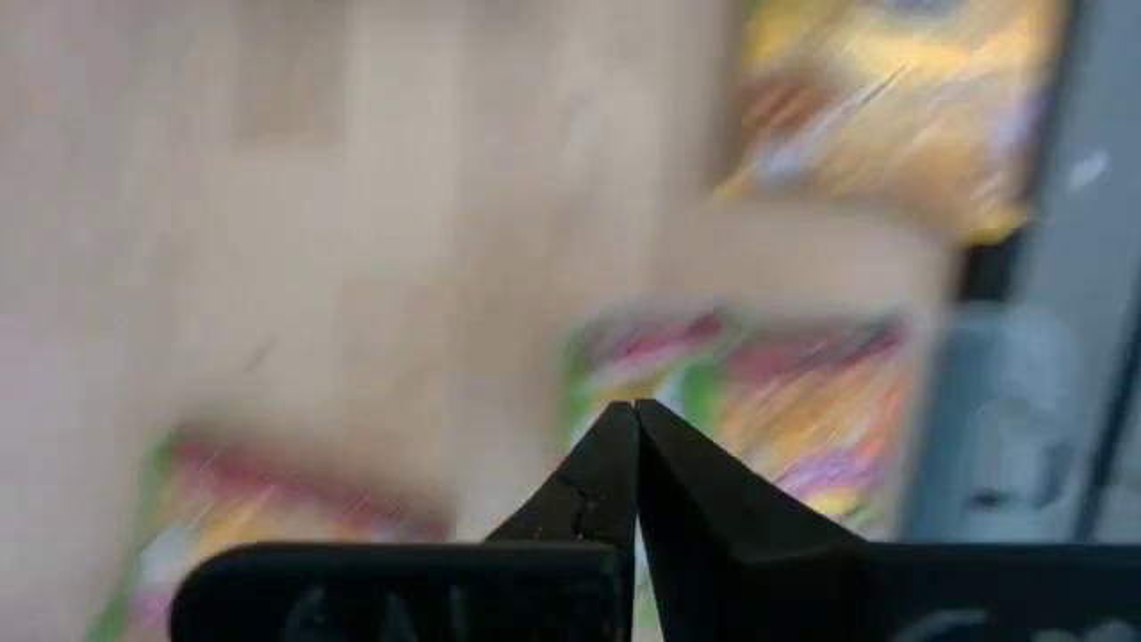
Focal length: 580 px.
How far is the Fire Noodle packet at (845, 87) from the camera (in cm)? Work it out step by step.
Physical size: about 12.7 cm
Edge pixels: (743, 67), (1035, 124)
Size in the image = sqrt((1035 - 743)^2 + (124 - 67)^2) = 298 px
Distance = focal length * physical size / size in the image = 580 * 12.7 / 298 = 24.7 cm
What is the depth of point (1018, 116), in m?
0.241
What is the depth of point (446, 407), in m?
0.277
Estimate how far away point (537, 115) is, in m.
0.256
